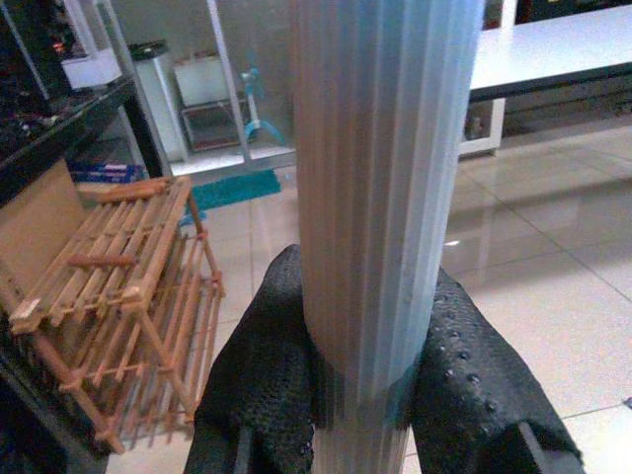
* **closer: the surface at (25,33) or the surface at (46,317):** the surface at (46,317)
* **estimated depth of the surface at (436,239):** 2.3 in
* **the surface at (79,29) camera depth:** 50.5 in
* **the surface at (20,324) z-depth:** 28.6 in
